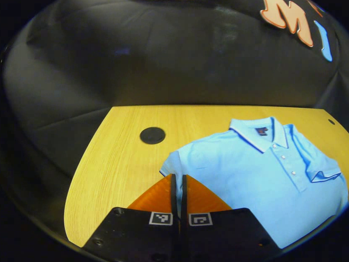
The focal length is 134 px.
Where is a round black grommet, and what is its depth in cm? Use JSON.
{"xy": [152, 135], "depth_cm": 26.5}
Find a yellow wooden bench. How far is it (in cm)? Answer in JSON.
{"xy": [110, 166], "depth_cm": 20.0}
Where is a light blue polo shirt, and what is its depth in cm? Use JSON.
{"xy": [261, 171], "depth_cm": 19.6}
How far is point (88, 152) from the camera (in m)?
0.218
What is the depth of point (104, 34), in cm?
20.0
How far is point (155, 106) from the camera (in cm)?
35.1
